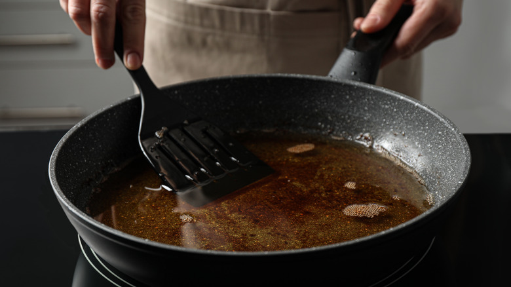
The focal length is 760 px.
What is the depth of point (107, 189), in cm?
61.1
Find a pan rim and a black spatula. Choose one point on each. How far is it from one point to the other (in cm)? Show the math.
Pan rim: pixel (264, 253), depth ≈ 44.1 cm
Black spatula: pixel (189, 147), depth ≈ 62.2 cm
Difference in the image plane ≈ 8.6 cm
Depth difference = 62.2 - 44.1 = 18.1 cm
Distance = √(difference in the image plane² + depth difference²) = √(8.6² + 18.1²) = 20.0 cm
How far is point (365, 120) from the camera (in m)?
0.680
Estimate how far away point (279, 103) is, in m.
0.700
